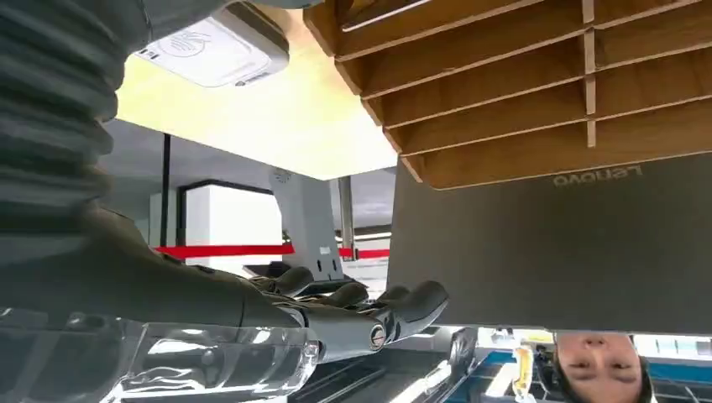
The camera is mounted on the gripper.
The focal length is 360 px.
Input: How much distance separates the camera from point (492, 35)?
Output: It's about 6.4 in away.
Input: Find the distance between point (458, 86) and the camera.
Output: Close to 7.5 in.
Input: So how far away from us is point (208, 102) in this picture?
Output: About 15.3 in.
